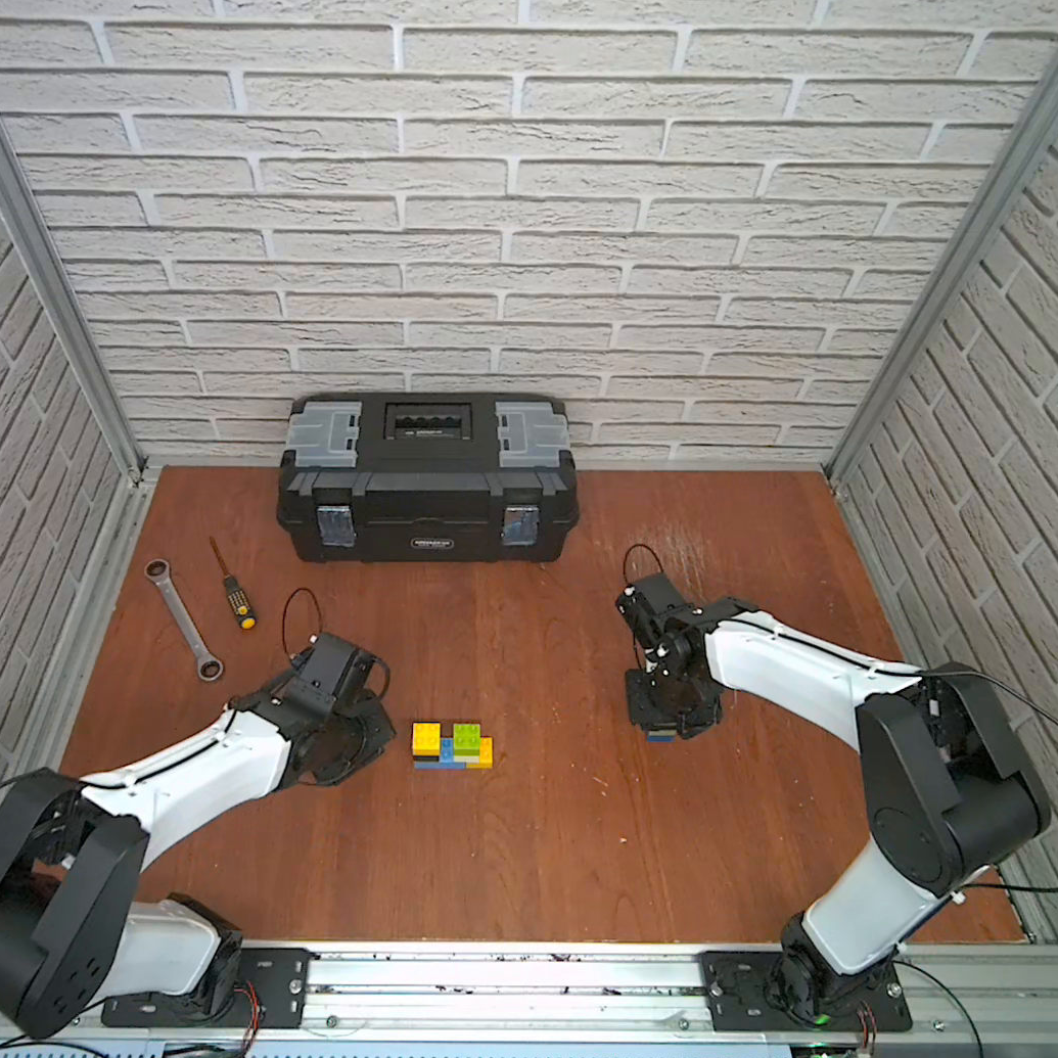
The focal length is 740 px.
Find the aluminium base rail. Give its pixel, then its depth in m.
(375, 997), 0.771 m
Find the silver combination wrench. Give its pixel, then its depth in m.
(208, 668), 0.986 m
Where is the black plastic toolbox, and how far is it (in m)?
(365, 477), 0.970 m
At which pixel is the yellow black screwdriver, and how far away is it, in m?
(238, 602), 1.025 m
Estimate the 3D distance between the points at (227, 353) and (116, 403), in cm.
20.6
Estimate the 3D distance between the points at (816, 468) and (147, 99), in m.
1.12
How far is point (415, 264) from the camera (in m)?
1.00
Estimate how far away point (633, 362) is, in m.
1.12
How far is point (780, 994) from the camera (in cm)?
74.4
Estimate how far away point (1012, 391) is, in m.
0.89
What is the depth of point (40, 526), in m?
1.00
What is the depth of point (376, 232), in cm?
96.6
